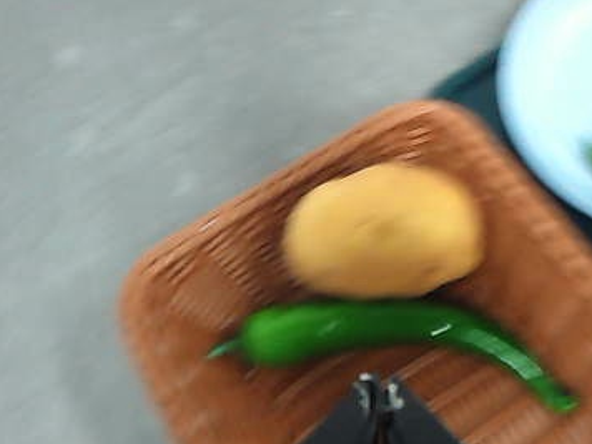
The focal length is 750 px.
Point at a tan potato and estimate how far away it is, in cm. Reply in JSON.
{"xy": [391, 228], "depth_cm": 34.3}
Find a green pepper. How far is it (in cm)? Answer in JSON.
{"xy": [280, 333], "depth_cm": 36.3}
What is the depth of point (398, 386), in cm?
12.5
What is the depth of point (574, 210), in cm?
40.5
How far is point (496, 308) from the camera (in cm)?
37.4
